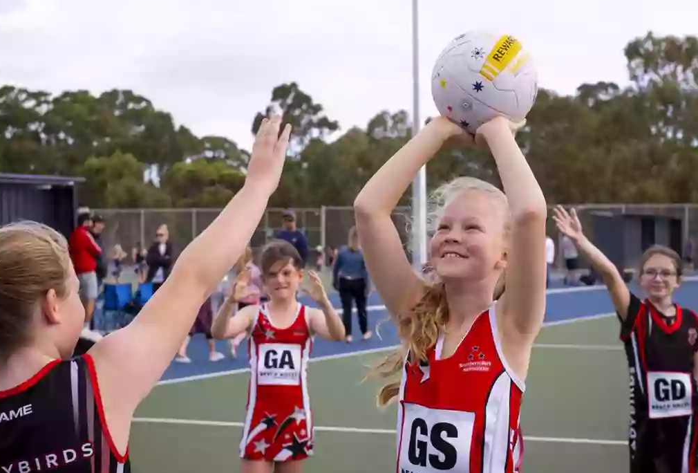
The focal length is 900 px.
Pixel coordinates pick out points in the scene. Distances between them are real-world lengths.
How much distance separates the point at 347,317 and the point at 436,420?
11272mm

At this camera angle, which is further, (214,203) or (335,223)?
(214,203)

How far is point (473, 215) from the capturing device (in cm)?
266

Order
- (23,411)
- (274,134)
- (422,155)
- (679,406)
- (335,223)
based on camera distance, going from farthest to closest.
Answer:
(335,223), (679,406), (422,155), (274,134), (23,411)

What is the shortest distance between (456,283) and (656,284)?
217cm

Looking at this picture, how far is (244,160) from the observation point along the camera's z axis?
6101 cm

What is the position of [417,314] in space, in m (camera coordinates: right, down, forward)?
(0.21, 0.24, 2.77)

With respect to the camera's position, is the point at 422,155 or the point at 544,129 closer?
the point at 422,155

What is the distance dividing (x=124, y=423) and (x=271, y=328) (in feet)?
9.58

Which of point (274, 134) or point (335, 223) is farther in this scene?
point (335, 223)

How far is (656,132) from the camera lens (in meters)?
47.0

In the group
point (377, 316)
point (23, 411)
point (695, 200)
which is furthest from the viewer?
point (695, 200)

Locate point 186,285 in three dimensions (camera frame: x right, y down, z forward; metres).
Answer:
(-0.37, 0.11, 2.07)

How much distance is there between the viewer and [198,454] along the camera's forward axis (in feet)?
22.3

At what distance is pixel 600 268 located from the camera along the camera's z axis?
13.7 ft

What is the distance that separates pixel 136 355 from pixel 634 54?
167 ft

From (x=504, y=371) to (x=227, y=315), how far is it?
2613mm

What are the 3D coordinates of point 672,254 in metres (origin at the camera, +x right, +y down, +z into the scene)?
(1.67, 0.09, 4.64)

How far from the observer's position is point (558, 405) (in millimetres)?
8577

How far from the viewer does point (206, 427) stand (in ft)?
25.5

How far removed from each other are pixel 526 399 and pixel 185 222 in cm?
2427

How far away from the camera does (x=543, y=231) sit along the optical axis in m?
2.41

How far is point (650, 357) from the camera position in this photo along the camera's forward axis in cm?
440
